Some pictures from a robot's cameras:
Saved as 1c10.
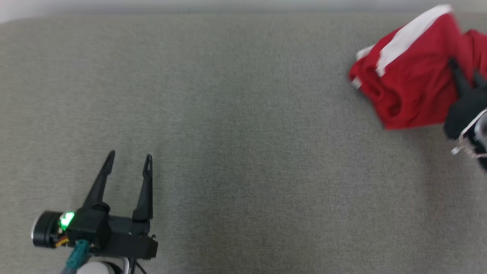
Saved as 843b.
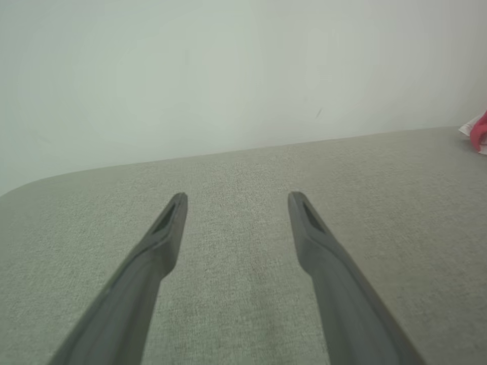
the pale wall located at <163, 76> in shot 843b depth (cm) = 47.5
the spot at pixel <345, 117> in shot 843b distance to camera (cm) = 58.0
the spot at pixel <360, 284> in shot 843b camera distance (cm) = 6.6
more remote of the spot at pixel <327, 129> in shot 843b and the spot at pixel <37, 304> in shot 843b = spot at pixel <327, 129> in shot 843b
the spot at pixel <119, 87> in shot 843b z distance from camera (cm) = 47.2
